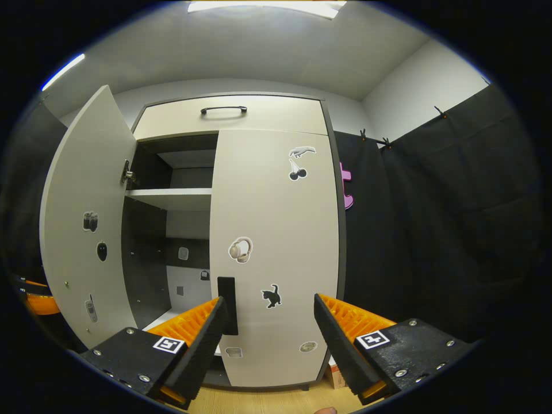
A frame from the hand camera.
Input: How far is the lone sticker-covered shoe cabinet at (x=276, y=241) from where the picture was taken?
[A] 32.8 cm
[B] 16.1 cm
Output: A
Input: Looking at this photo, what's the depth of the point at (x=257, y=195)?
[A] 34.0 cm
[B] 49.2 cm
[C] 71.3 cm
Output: A
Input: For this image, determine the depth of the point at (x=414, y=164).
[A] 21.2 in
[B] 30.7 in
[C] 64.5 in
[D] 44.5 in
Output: B
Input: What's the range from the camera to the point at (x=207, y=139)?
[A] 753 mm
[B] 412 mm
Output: B
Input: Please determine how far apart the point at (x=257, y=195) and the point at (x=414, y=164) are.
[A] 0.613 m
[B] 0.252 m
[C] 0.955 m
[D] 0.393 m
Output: C
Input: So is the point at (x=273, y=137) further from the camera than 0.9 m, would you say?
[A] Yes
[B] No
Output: B
